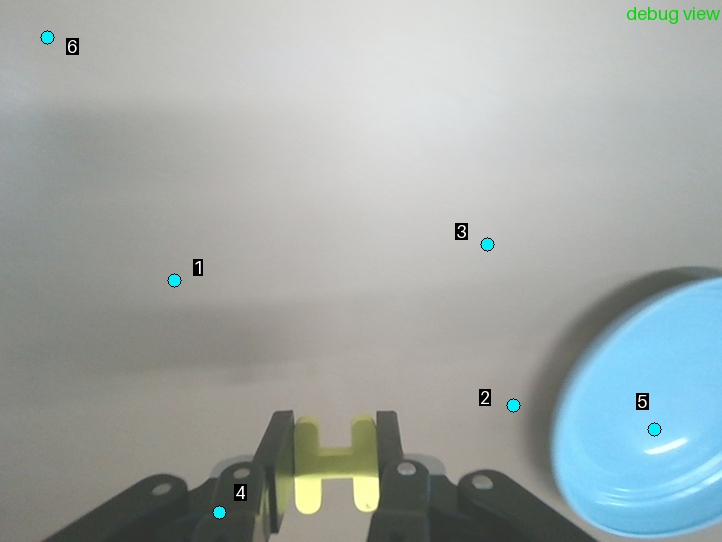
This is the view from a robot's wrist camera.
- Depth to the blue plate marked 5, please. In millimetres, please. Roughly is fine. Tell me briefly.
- 304 millimetres from the camera.
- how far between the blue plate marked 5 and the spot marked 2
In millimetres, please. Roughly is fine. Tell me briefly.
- About 111 millimetres apart.
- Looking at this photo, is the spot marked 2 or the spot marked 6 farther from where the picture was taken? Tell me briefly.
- Farther: the spot marked 2
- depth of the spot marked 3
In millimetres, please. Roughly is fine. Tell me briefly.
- Roughly 247 millimetres from the viewpoint.
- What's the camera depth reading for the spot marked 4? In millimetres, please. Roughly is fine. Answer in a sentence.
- It's about 94 millimetres away.
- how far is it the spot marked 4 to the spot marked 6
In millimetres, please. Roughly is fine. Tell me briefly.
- Around 208 millimetres, point to point.
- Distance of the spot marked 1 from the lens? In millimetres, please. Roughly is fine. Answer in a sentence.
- The camera is 227 millimetres from the spot marked 1.
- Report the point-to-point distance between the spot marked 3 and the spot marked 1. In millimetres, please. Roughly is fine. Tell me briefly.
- About 172 millimetres, straight-line.
